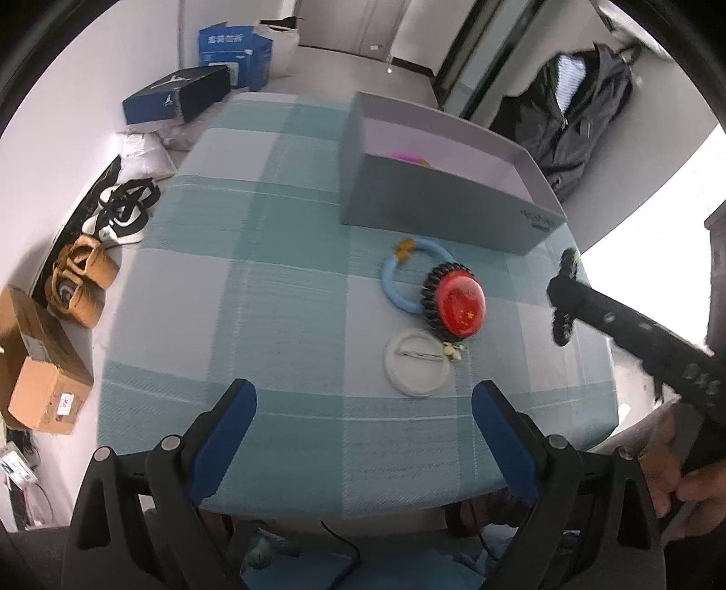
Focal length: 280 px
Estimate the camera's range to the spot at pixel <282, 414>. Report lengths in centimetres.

13.2 cm

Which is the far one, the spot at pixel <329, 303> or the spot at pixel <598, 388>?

The spot at pixel <598, 388>

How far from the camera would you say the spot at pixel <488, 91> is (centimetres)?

69.2 cm

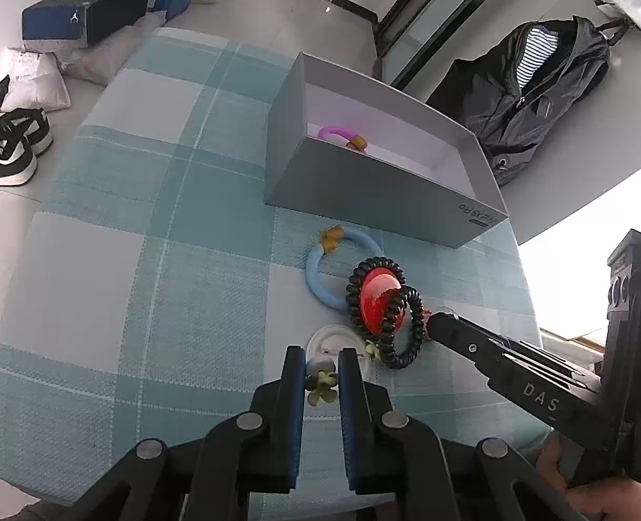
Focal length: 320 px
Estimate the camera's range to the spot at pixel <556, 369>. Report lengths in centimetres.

16.7 cm

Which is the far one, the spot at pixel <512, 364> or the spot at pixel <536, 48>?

The spot at pixel <536, 48>

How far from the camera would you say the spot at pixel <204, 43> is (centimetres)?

25.3 cm

